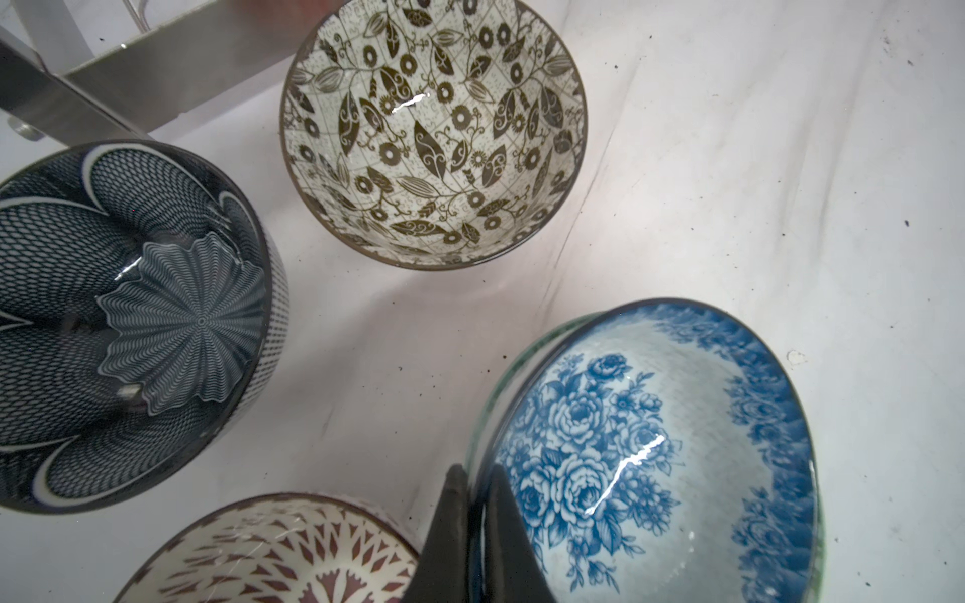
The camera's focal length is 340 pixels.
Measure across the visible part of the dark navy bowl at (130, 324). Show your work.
True size: about 11.2 cm
Edge pixels: (144, 139), (144, 491)
Size in pixels = 491 - 139 = 352 px
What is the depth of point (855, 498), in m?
0.166
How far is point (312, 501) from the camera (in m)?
0.105
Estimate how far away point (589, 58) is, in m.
0.204
